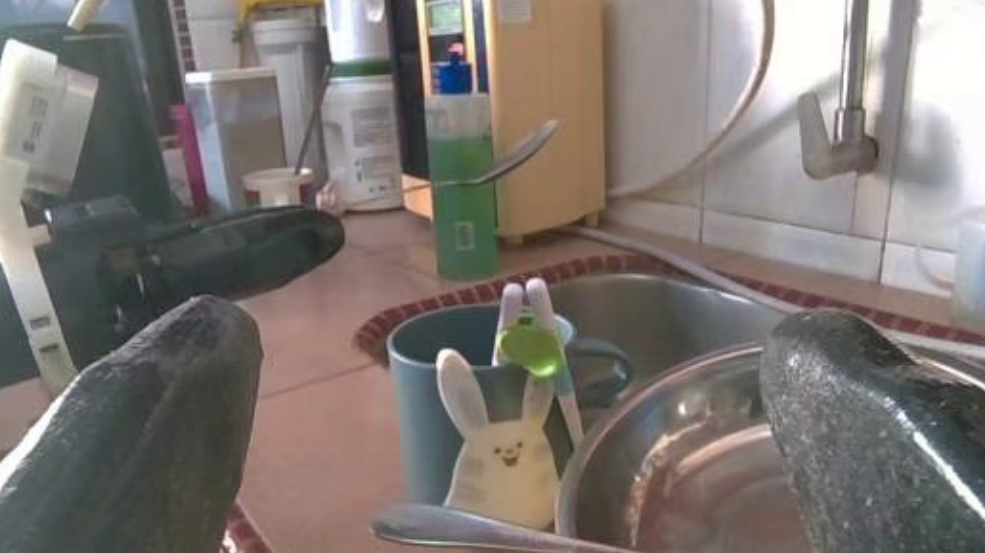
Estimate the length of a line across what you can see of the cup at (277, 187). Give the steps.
Physical size ≈ 7.0 cm
Edge pixels: (246, 190), (310, 184)
Size in the image = √((310 − 246)² + (190 − 184)²) = 64 px
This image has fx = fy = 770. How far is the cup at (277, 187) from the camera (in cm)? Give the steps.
Depth = focal length × physical size / size in the image = 770 × 7.0 / 64 = 84.2 cm
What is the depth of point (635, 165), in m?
0.867
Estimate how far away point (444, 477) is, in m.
0.334
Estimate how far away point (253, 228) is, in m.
0.288
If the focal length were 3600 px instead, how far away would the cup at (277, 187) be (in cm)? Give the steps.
Depth = focal length × physical size / size in the image = 3600 × 7.0 / 64 = 393.8 cm
